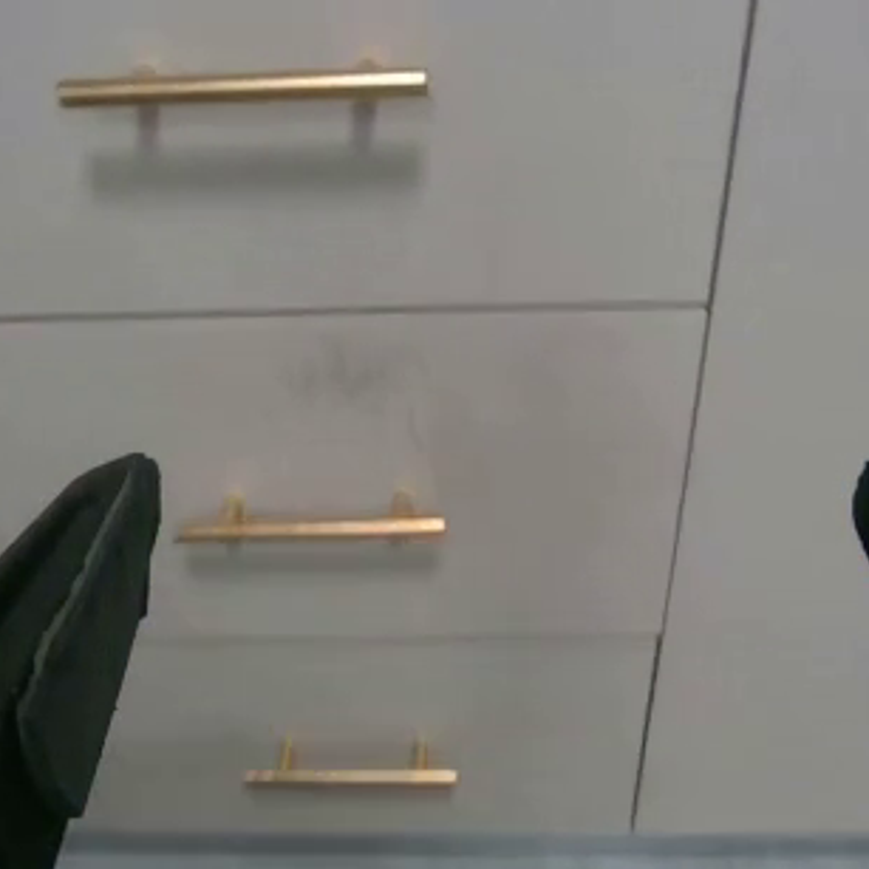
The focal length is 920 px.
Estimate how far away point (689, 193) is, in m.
0.440
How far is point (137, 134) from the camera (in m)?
0.413
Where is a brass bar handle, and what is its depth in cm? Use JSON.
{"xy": [372, 83], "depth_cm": 39.1}
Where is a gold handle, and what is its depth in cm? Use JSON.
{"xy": [423, 777], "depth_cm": 70.5}
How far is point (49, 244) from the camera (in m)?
0.445
